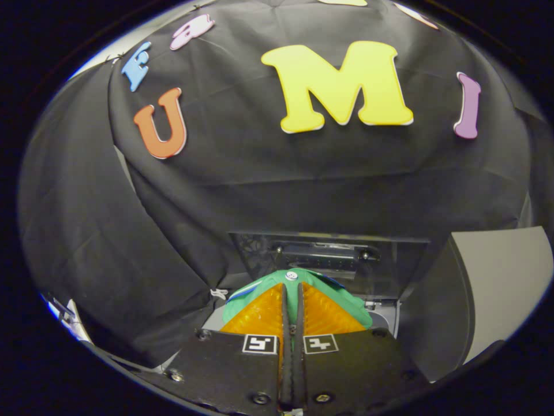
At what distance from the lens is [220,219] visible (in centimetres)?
77.5

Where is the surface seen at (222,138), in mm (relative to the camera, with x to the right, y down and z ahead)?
(-177, -249, 534)

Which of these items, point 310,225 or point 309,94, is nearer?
point 309,94

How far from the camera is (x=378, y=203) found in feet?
1.803

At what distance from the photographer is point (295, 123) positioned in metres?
0.450

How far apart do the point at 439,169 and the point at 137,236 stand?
1.332m

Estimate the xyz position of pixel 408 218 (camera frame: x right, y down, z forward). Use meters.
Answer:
(0.475, 0.041, 0.550)

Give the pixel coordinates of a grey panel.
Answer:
(502, 277)

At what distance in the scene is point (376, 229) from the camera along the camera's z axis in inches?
24.18

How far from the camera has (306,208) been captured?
63.6cm

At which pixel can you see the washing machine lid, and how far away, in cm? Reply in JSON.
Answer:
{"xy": [333, 259], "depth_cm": 26.9}

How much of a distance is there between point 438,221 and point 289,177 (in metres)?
0.613

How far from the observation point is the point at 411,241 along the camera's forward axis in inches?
8.78

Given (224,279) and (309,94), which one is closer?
(309,94)

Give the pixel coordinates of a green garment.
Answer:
[350, 304]

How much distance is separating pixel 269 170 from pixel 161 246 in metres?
0.765

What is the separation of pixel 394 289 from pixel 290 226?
1.574ft

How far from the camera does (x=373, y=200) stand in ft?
1.801

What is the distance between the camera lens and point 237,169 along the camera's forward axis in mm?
597
